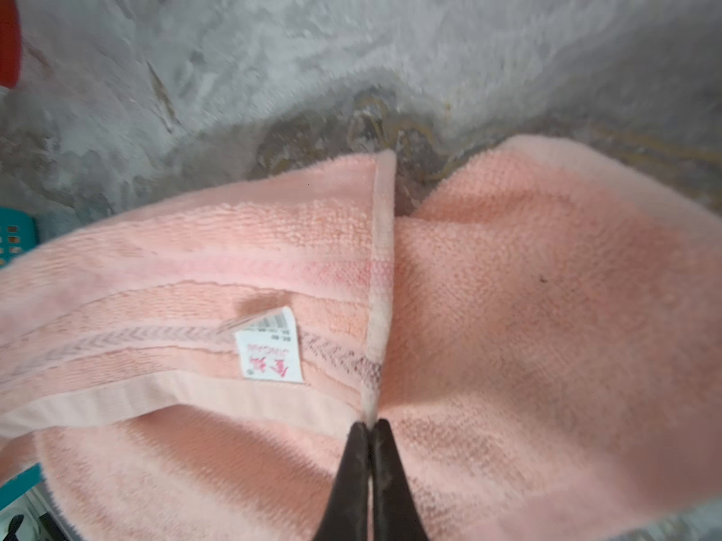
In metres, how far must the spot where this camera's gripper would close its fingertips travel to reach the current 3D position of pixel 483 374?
0.041

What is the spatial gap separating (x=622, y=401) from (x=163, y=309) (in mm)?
164

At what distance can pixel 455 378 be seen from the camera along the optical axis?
95 mm

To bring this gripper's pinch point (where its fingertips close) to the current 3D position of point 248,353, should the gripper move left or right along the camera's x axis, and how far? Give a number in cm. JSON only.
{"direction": "left", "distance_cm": 4.6}

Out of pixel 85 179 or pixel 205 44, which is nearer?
pixel 205 44

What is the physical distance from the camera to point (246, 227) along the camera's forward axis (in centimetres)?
10.4

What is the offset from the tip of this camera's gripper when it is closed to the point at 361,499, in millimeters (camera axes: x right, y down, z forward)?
(-2, -5, -33)

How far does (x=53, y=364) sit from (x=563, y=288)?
0.226 metres

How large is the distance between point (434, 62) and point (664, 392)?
0.114 meters

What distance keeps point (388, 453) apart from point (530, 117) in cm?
10.1

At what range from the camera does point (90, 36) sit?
239 millimetres

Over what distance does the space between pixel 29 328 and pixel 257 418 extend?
0.124 m

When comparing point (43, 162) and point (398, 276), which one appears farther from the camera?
point (43, 162)

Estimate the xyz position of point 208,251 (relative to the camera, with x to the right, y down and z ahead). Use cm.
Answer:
(-5.7, -0.7, 11.5)

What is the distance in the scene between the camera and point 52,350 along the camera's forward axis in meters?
0.155

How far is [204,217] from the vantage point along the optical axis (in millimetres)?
109

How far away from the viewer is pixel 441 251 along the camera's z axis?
0.303ft

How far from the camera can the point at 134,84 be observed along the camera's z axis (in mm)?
212

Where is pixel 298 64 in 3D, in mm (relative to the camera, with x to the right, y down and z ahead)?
(-28, -88, 137)

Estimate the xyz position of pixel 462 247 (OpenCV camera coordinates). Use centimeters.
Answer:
(3.1, -0.7, 9.1)

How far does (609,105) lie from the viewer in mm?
82

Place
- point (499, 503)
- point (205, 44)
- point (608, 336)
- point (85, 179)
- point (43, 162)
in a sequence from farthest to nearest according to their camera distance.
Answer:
point (43, 162)
point (85, 179)
point (205, 44)
point (499, 503)
point (608, 336)

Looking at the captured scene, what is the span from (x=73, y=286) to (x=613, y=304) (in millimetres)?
206

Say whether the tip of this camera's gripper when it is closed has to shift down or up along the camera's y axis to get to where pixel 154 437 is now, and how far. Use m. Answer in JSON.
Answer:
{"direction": "down", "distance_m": 0.028}

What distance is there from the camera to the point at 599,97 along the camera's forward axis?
0.083m

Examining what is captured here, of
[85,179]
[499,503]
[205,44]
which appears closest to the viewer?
[499,503]
